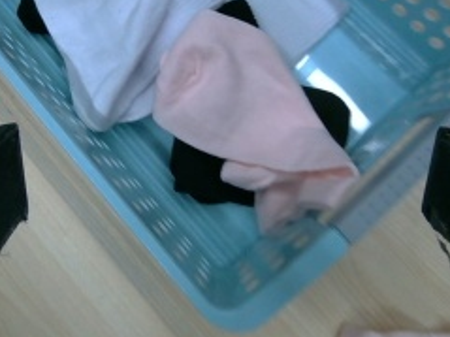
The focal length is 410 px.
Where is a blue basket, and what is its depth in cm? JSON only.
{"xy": [437, 42], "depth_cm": 24.7}
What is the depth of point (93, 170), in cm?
18.6
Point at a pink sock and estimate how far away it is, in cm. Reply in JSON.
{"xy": [232, 108], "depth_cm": 23.6}
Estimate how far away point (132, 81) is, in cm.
25.3
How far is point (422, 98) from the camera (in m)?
0.231
